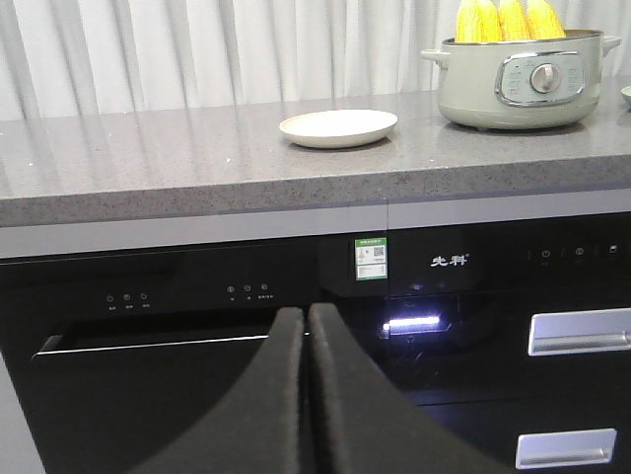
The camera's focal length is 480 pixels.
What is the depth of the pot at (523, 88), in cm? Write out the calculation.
Real span ≈ 12.5 cm
Edges: (520, 41), (527, 129)
Span in the image = √((527 − 520)² + (129 − 41)²) = 88 px
Depth = focal length × real span / span in the image = 480 × 12.5 / 88 = 68.2 cm
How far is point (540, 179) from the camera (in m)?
0.63
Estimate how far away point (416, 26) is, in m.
1.15
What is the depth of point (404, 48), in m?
1.17
